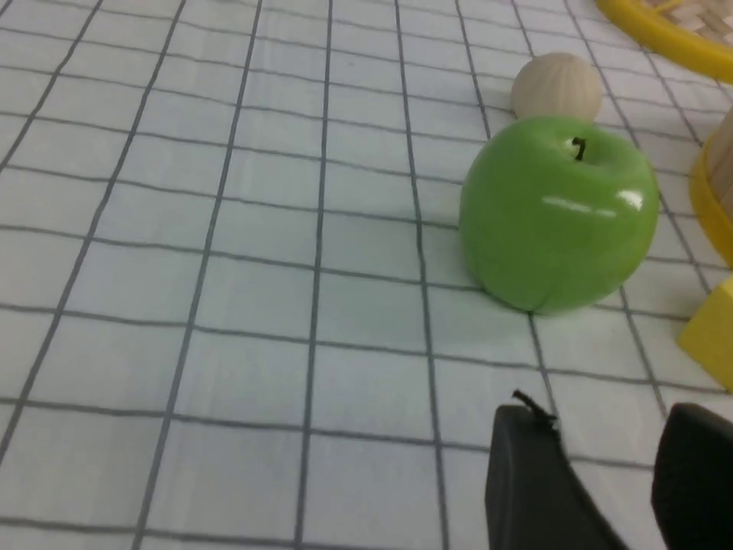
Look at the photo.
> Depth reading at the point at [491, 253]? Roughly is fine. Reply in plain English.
The point at [491, 253] sits about 28 centimeters away.
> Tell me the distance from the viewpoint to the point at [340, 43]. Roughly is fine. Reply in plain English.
Its depth is about 45 centimeters.
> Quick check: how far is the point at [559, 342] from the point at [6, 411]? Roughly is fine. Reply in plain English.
It's about 22 centimeters.
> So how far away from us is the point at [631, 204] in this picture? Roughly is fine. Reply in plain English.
27 centimeters from the camera.
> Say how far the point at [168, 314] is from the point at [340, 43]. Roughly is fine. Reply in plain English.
Somewhere around 25 centimeters.
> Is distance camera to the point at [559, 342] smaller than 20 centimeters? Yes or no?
no
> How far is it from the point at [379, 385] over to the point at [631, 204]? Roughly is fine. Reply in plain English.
They're about 12 centimeters apart.
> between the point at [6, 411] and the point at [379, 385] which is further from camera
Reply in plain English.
The point at [379, 385] is more distant.
